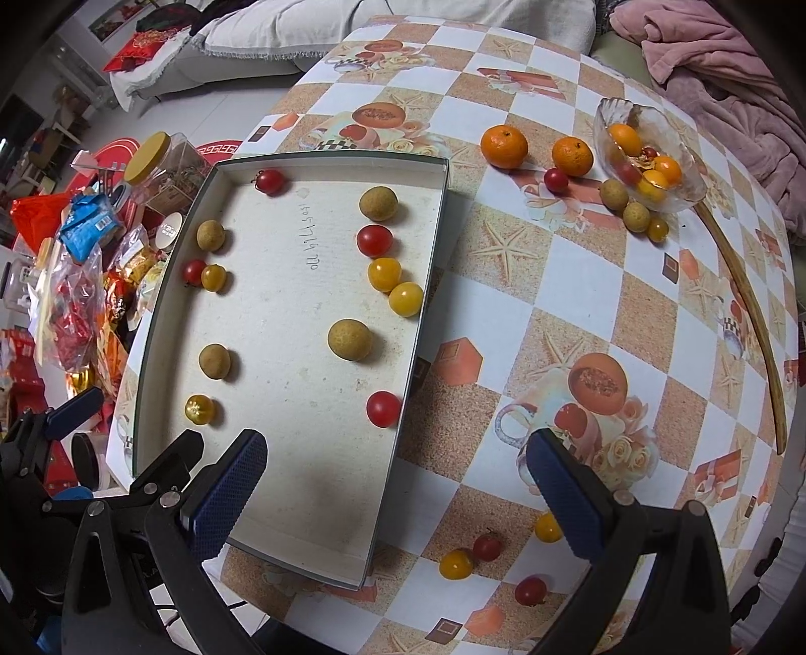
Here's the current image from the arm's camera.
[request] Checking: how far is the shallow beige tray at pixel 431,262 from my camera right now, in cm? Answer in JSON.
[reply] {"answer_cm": 17.7}
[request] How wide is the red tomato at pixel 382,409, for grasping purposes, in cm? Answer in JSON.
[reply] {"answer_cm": 2.1}
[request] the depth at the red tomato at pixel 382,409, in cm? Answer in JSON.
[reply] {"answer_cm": 18.0}
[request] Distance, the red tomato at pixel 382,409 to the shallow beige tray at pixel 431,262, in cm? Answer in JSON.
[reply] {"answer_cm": 9.1}
